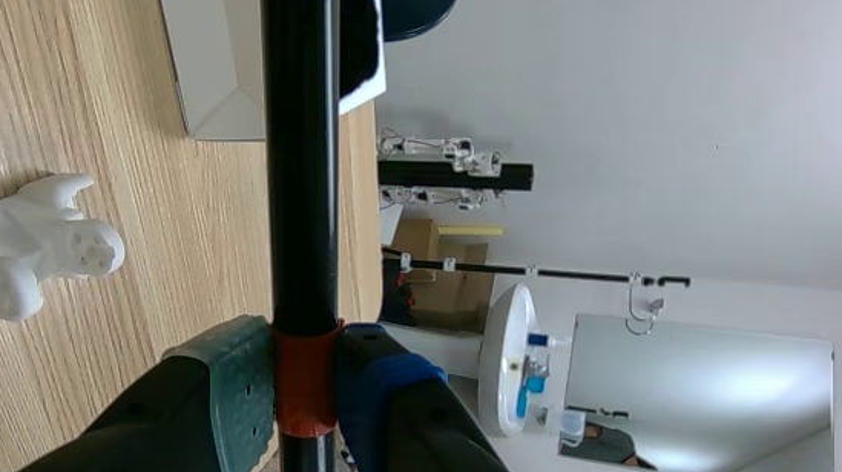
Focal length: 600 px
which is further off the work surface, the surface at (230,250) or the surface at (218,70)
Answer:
the surface at (218,70)
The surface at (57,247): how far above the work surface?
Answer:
approx. 0.036 m
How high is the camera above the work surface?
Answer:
approx. 0.254 m
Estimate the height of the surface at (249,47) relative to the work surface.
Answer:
approx. 0.054 m
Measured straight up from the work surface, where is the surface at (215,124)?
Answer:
approx. 0.023 m
